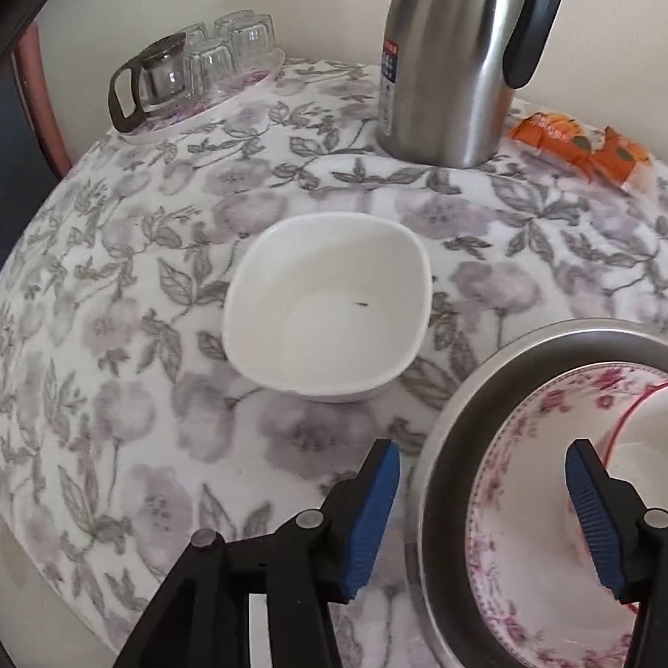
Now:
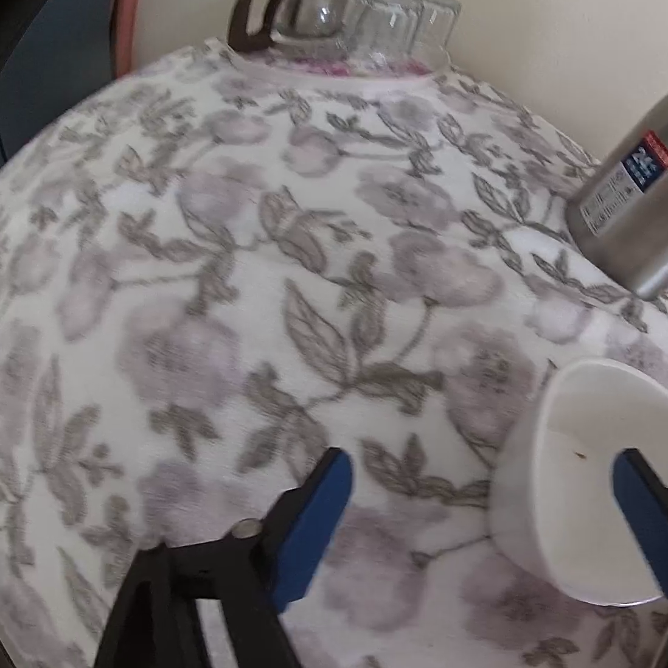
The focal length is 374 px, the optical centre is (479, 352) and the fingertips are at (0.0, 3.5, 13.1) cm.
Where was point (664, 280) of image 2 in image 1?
[477, 144]
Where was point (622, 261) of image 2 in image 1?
[421, 146]
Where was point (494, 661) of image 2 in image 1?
[294, 490]
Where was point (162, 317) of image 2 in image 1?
[100, 309]
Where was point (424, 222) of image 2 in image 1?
[245, 187]
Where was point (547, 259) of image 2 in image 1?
[344, 171]
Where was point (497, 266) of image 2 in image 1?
[289, 192]
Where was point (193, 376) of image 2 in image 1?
[116, 331]
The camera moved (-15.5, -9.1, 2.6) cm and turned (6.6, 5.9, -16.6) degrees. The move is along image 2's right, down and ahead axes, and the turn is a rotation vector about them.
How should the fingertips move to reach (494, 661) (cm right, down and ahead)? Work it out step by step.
Same point in image 1: (294, 490)
Lens distortion: too large to triangulate
Depth by eye ≈ 13.9 cm
Right of the camera ≈ 0.8 cm
Down from the camera ≈ 15.4 cm
Offset = (right, down, depth) − fingertips = (0.8, 15.4, 13.9) − (0.0, 3.5, 13.1) = (0.8, 11.9, 0.8) cm
Between the fingers? no
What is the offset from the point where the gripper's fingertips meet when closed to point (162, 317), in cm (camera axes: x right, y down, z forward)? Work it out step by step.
Same point in image 1: (100, 309)
Lens distortion: too large to triangulate
Depth by eye ≈ 13.8 cm
Right of the camera ≈ -16.1 cm
Down from the camera ≈ -1.8 cm
Offset = (right, down, depth) − fingertips = (-16.1, -1.8, 13.8) − (0.0, 3.5, 13.1) = (-16.1, -5.3, 0.7) cm
Between the fingers? no
